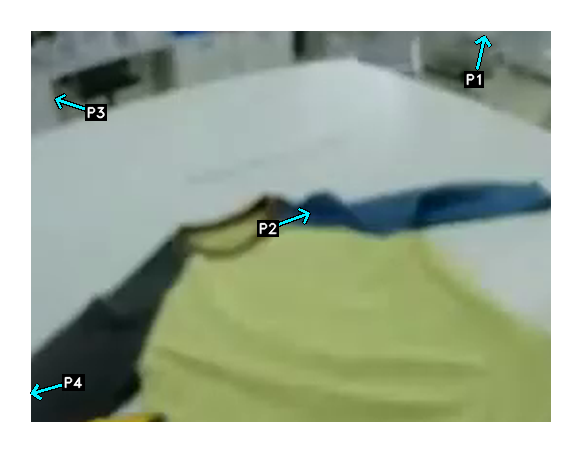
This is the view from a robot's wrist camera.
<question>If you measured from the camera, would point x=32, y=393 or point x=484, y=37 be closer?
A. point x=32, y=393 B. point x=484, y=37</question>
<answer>A. point x=32, y=393</answer>
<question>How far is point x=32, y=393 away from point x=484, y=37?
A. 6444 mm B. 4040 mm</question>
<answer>B. 4040 mm</answer>
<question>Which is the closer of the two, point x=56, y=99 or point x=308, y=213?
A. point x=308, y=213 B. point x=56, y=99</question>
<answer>A. point x=308, y=213</answer>
